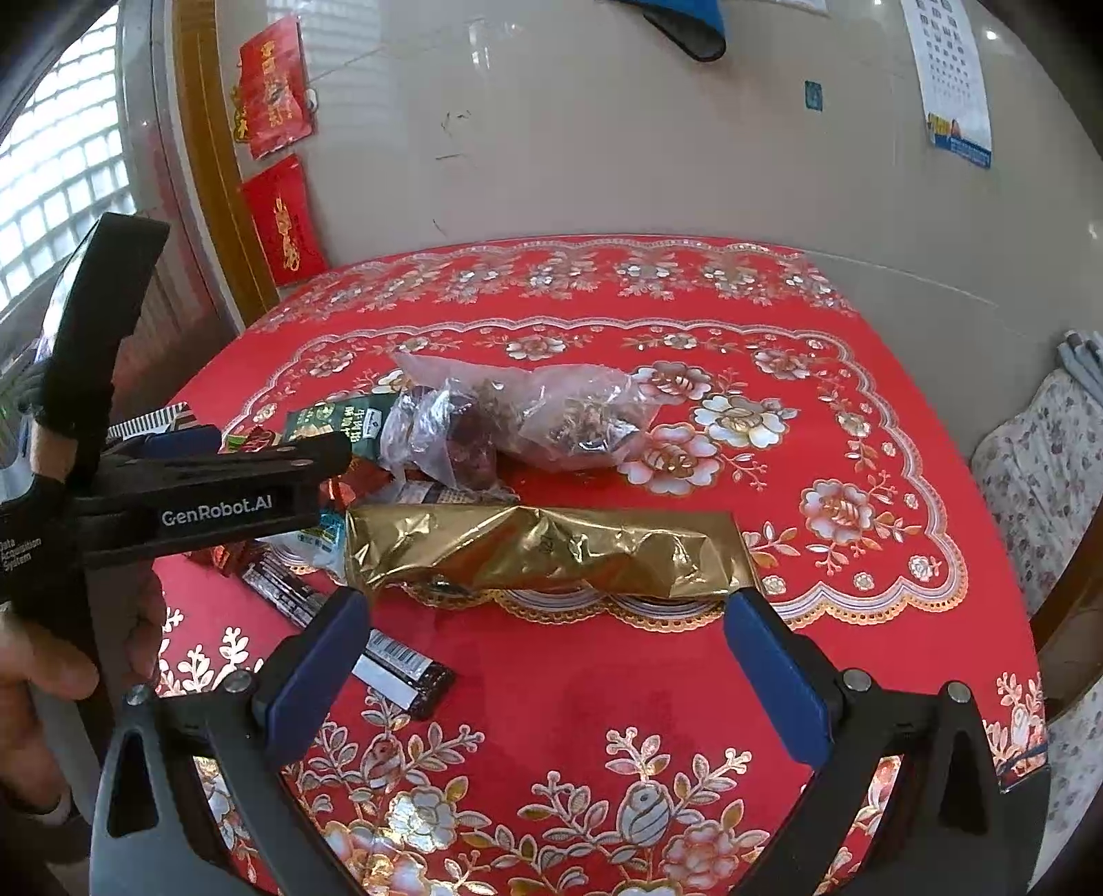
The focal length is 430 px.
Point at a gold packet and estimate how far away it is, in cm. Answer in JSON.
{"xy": [544, 551], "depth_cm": 15.6}
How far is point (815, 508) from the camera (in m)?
0.20
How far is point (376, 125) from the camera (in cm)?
48.3
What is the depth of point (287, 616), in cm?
17.5
